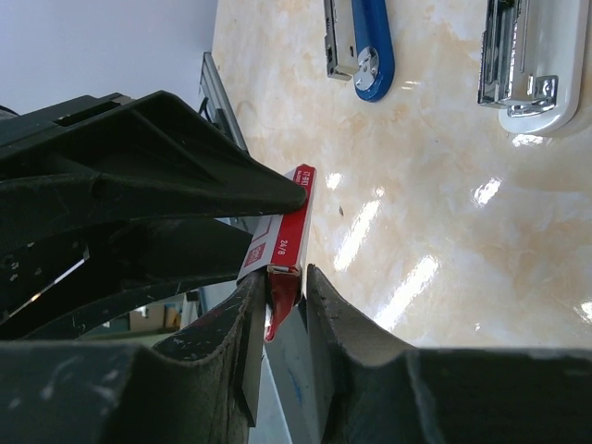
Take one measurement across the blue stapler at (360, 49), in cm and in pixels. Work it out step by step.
Physical span ≈ 4.4 cm
Opposite edges: (326, 51), (392, 49)
Span in the image = sqrt((392 - 326)^2 + (51 - 49)^2) = 66 px
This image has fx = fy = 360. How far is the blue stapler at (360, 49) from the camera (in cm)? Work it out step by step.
Distance = focal length * physical span / span in the image = 360 * 4.4 / 66 = 24.0 cm
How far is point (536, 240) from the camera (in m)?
0.157
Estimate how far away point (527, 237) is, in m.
0.160
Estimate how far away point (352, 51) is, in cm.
23.8
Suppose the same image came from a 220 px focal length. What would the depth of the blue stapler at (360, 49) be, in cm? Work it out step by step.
Distance = focal length * physical span / span in the image = 220 * 4.4 / 66 = 14.7 cm
